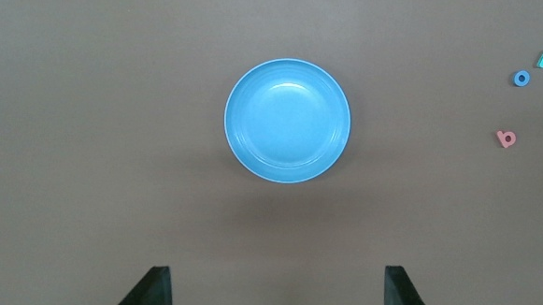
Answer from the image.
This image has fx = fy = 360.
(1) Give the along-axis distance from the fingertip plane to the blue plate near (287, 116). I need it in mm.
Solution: 428
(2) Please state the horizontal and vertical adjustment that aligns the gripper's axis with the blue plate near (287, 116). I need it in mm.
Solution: 14 left and 58 up
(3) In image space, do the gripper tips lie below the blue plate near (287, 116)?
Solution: yes
